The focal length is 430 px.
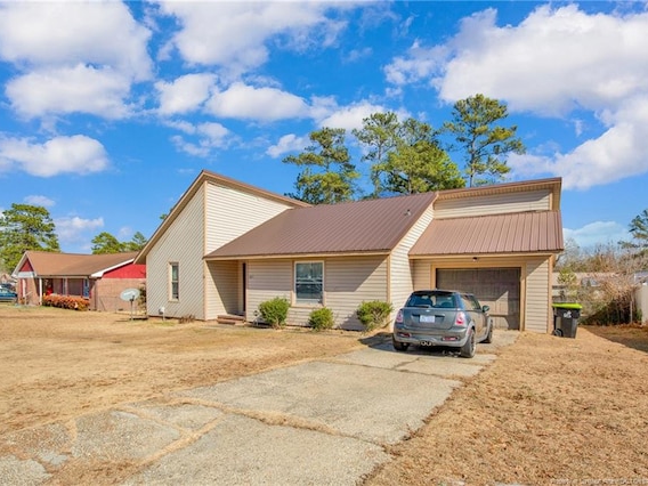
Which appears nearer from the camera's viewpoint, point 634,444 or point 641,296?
point 634,444

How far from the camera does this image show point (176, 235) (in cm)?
2017

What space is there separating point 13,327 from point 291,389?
16.8 metres

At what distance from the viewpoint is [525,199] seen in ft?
59.1

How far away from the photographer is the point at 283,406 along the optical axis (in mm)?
5901

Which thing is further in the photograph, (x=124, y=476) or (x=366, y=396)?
(x=366, y=396)

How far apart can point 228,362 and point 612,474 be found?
715cm

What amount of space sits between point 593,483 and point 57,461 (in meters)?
4.93

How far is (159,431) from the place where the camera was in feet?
16.0

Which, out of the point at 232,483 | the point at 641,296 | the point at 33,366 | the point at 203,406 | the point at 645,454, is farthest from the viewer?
the point at 641,296

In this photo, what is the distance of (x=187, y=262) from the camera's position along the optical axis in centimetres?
1960

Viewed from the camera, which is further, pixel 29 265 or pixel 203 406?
pixel 29 265

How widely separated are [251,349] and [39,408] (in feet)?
18.9

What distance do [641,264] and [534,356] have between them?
70.1 feet

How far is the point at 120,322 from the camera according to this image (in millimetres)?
20240

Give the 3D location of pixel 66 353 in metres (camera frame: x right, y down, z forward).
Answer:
(-6.66, 2.85, 10.87)

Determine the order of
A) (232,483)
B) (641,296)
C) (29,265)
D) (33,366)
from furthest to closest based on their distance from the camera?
1. (29,265)
2. (641,296)
3. (33,366)
4. (232,483)

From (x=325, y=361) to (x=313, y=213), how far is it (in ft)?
40.0

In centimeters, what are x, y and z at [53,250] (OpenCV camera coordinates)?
(-3447, 94, 5339)

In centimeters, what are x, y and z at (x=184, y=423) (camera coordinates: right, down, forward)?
(-170, 219, 515)

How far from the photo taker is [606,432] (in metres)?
5.09

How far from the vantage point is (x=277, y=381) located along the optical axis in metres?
7.40

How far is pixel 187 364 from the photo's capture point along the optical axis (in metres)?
9.13
